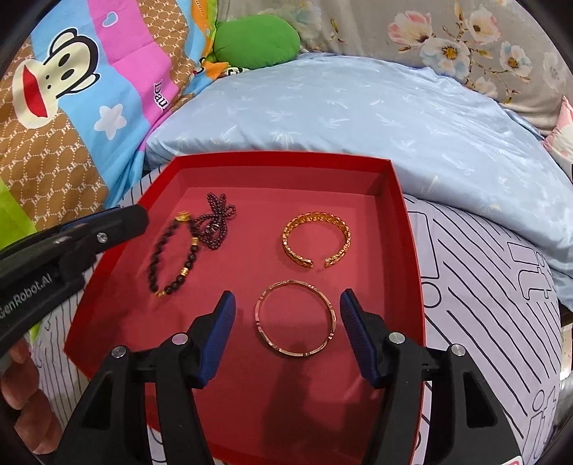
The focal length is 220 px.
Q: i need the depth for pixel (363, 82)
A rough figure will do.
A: I'd say 415 mm.
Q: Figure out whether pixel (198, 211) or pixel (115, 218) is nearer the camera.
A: It looks like pixel (115, 218) is nearer.
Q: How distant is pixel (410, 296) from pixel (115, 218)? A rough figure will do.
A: It's about 171 mm.
